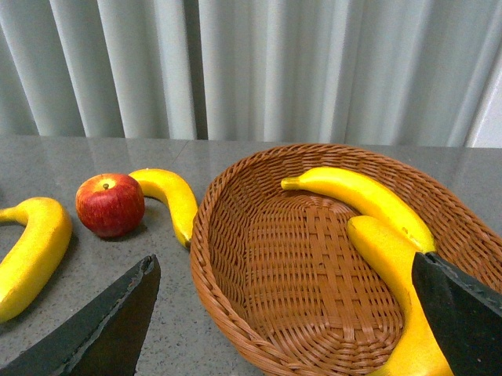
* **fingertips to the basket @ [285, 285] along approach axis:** 4.9 in
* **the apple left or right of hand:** left
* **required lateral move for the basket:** right
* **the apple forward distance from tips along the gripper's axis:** 8.0 in
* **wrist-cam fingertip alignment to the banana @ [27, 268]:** left by 8.1 in / down by 4.9 in
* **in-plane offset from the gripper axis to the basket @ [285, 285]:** right by 0.8 in / down by 5.7 in
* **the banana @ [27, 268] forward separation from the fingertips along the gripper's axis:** 4.9 in
